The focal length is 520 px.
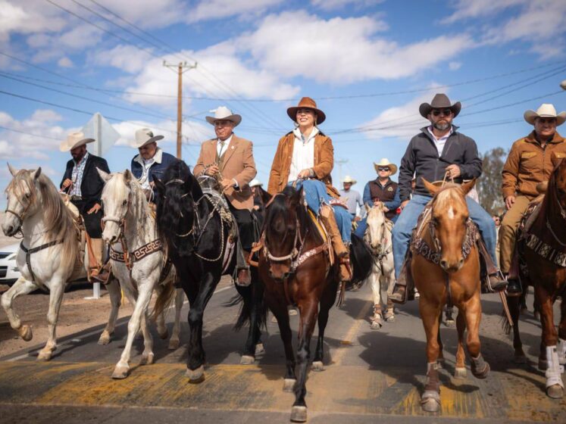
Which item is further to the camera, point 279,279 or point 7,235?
point 7,235

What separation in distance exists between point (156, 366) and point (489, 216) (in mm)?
4684

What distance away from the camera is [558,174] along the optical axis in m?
5.43

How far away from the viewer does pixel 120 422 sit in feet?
16.2

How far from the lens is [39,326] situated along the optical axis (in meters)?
10.2

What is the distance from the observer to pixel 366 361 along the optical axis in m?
7.27

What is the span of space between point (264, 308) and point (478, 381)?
2.99 meters

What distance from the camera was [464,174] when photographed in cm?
645

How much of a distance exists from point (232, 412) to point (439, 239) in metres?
2.66

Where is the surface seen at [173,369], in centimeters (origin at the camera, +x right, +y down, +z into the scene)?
(-141, 204, 675)

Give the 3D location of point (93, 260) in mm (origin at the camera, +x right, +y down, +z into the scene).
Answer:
(-3076, 795, 8521)

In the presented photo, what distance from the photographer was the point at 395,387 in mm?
5763

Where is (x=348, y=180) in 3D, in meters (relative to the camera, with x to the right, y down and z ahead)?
(2.38, -1.13, 18.67)

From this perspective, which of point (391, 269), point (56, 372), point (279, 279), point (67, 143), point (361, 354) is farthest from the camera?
point (391, 269)

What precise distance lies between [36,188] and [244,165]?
310 centimetres

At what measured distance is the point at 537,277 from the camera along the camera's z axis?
591 cm

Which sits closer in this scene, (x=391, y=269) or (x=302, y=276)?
(x=302, y=276)

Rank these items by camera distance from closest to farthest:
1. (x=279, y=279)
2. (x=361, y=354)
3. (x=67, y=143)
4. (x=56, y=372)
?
(x=279, y=279) → (x=56, y=372) → (x=361, y=354) → (x=67, y=143)

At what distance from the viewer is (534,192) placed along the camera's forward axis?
22.8 feet

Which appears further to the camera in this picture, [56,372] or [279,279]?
[56,372]

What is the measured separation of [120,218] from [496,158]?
77.5 m

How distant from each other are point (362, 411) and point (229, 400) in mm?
1404

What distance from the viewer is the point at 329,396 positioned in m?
5.55
